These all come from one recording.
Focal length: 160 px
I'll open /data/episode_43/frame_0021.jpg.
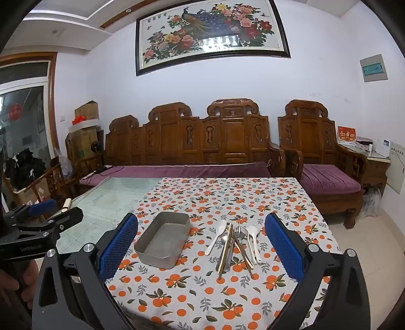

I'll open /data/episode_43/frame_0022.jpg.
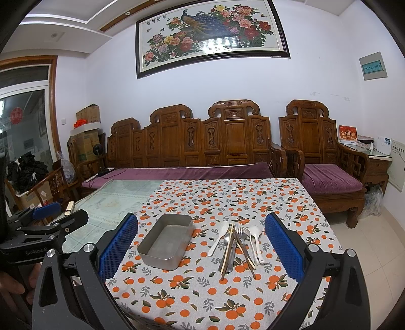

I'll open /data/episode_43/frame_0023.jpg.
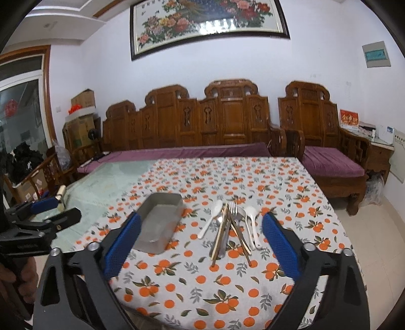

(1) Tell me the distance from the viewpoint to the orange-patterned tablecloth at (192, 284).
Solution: ~10.4 in
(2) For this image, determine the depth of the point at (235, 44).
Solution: ~45.1 in
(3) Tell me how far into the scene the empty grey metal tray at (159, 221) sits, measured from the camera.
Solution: ~18.0 in
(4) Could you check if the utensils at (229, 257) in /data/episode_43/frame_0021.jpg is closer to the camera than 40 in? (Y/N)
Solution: Y
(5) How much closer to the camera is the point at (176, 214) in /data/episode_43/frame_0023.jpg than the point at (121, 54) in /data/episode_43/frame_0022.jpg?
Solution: 43.1 in
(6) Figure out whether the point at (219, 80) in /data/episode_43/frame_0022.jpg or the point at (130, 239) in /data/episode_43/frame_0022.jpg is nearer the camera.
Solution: the point at (130, 239) in /data/episode_43/frame_0022.jpg
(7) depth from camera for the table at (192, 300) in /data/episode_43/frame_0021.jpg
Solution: ~10.7 in
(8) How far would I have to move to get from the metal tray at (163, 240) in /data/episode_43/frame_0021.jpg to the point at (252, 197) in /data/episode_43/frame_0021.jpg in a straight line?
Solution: ~17.1 in
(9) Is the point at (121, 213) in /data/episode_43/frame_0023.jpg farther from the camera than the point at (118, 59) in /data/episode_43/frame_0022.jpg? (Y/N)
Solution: N
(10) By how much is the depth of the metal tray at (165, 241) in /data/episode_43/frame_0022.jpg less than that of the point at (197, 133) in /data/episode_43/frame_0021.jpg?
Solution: 43.5 in
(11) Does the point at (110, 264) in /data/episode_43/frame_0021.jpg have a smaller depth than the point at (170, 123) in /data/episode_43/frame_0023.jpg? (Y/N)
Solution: Y
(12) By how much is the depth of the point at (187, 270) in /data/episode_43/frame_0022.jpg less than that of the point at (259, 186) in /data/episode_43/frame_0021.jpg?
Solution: 16.0 in
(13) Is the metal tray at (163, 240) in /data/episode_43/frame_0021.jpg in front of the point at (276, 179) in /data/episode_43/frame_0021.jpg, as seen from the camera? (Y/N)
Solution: Y
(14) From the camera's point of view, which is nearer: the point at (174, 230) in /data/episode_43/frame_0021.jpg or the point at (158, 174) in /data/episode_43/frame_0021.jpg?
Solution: the point at (174, 230) in /data/episode_43/frame_0021.jpg
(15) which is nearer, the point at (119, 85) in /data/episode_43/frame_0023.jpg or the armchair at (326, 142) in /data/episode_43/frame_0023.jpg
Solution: the armchair at (326, 142) in /data/episode_43/frame_0023.jpg
